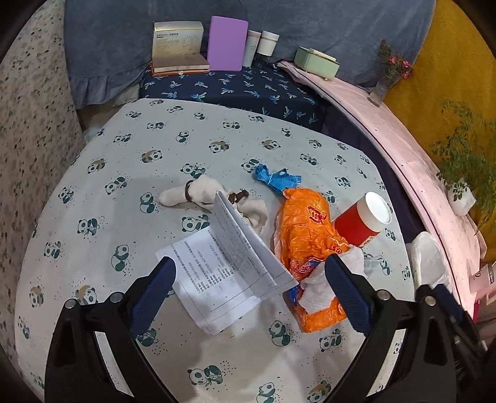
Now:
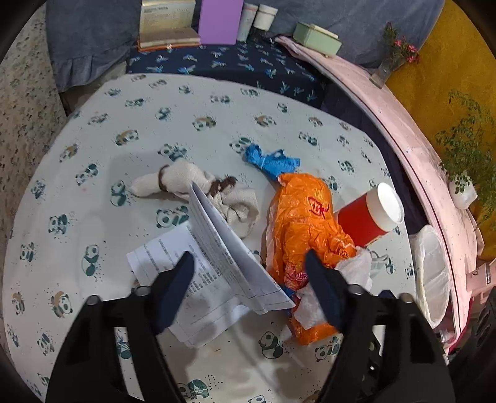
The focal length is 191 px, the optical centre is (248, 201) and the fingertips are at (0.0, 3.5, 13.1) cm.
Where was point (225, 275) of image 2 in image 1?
[240, 270]
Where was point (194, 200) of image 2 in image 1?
[219, 205]
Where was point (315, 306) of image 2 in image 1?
[318, 295]
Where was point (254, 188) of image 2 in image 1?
[264, 200]
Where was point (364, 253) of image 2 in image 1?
[356, 249]
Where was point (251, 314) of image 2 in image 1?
[262, 304]
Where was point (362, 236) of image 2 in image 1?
[355, 237]
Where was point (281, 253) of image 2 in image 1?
[286, 251]
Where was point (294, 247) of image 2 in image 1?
[297, 246]
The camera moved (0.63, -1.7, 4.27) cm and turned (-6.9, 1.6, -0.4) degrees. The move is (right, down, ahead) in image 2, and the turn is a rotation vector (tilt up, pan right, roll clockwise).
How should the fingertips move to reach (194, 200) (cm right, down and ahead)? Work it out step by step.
Same point in image 1: (219, 205)
Lens distortion: too large to triangulate
Depth ≈ 12.7 cm
Right of the camera = (x - centre x) × depth / focal length = (194 - 248) × 12.7 / 191 = -3.6 cm
Down from the camera = (y - centre y) × depth / focal length = (200 - 201) × 12.7 / 191 = -0.1 cm
Offset = (right, down, depth) - fingertips = (-3.6, -0.1, 12.7) - (0.0, 3.5, 13.1) = (-3.6, -3.6, -0.4) cm
Would closing now pinch that exact spot? no
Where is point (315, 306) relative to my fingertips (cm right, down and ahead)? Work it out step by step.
Same point in image 1: (318, 295)
Lens distortion: too large to triangulate
Depth ≈ 13.9 cm
Right of the camera ≈ 5.8 cm
Down from the camera ≈ 9.1 cm
Offset = (right, down, depth) - fingertips = (5.8, 9.1, 13.9) - (0.0, 3.5, 13.1) = (5.8, 5.6, 0.8) cm
Would closing now pinch that exact spot? no
